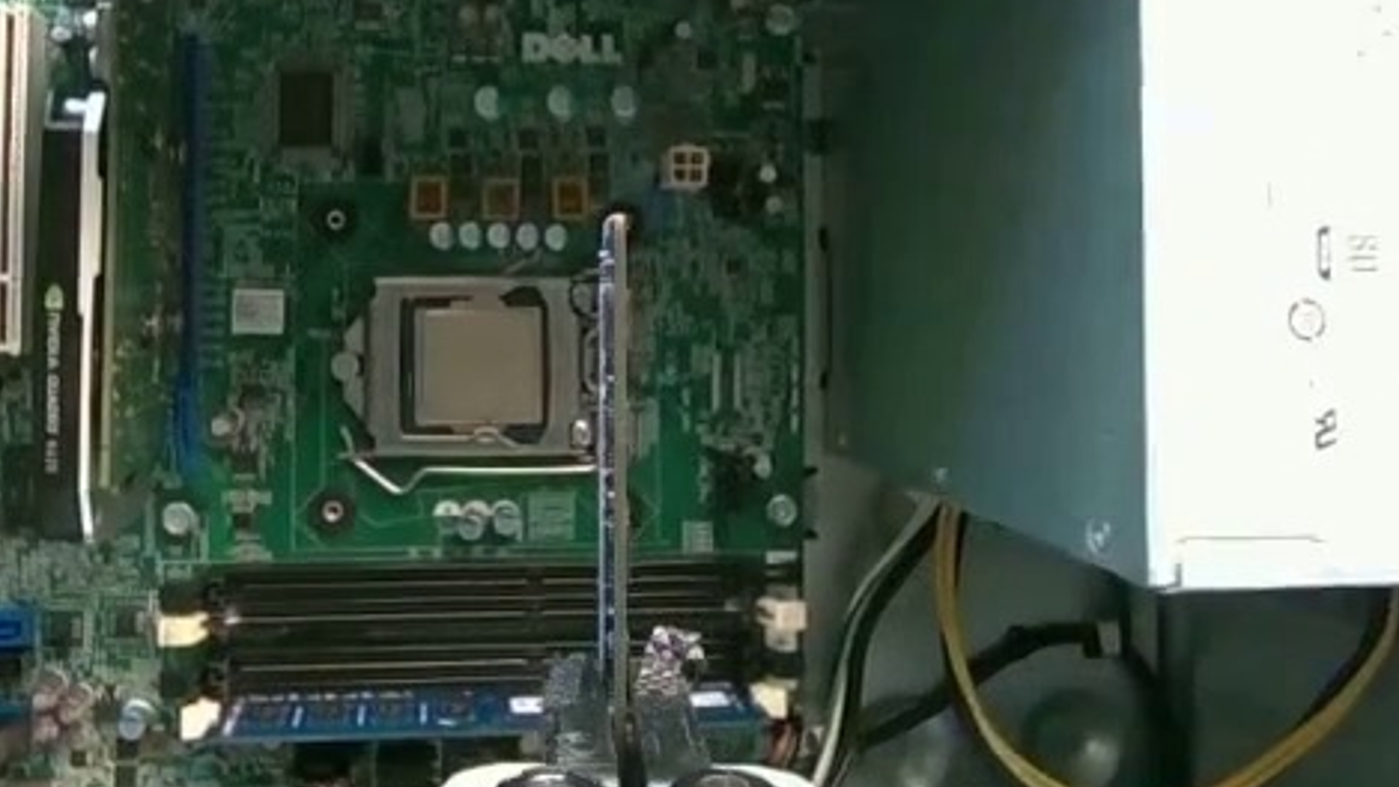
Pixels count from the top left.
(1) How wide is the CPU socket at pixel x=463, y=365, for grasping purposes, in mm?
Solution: 62
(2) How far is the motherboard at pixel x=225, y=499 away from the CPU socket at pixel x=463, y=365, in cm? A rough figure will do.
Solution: 7
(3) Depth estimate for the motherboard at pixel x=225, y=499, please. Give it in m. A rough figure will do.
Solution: 0.30
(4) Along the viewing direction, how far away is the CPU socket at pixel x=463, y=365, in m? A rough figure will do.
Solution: 0.31
